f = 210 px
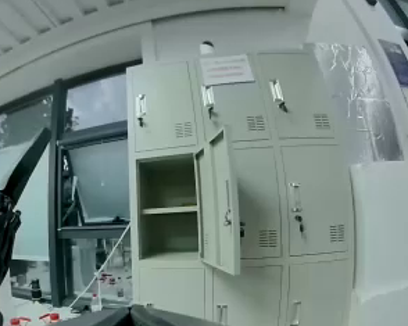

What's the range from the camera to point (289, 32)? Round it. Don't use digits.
One hundred fifty-nine centimetres

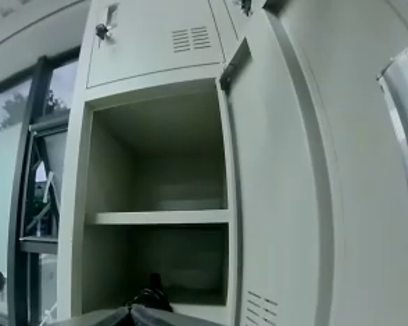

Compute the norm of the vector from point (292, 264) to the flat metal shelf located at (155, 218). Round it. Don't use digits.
Twenty-two centimetres

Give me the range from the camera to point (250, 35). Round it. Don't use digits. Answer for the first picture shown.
One hundred fifty-seven centimetres

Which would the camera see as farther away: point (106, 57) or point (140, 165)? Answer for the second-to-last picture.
Point (106, 57)

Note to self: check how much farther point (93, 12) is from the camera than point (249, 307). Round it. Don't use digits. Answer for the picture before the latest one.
Eighty-three centimetres

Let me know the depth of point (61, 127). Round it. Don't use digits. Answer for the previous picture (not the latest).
One hundred sixty-three centimetres

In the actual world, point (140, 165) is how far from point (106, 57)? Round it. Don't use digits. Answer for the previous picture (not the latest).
One hundred forty-three centimetres

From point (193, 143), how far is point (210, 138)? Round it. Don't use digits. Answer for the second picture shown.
Six centimetres

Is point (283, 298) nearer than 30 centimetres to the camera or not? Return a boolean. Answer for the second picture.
True

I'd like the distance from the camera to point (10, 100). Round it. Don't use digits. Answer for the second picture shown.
One hundred thirty-two centimetres

